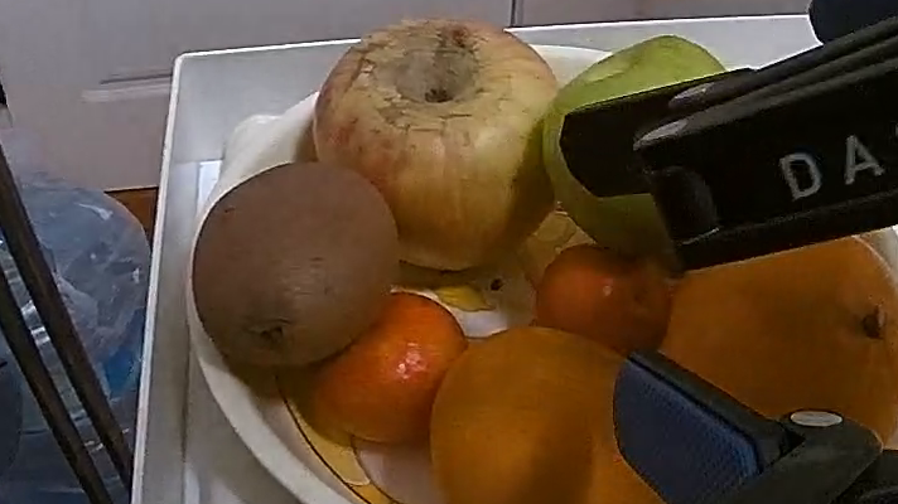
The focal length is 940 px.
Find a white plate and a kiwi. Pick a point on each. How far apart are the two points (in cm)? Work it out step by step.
White plate: at (270, 446), depth ~ 19.9 cm
Kiwi: at (299, 253), depth ~ 20.9 cm
Offset across the image ~ 4.2 cm
Depth offset = 20.9 - 19.9 = 1.0 cm
Total distance = sqrt(offset across the image**2 + depth offset**2) = sqrt(4.2**2 + 1.0**2) = 4.3 cm
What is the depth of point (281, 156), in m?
0.28
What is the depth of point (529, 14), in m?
1.35
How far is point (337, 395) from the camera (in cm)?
21.8
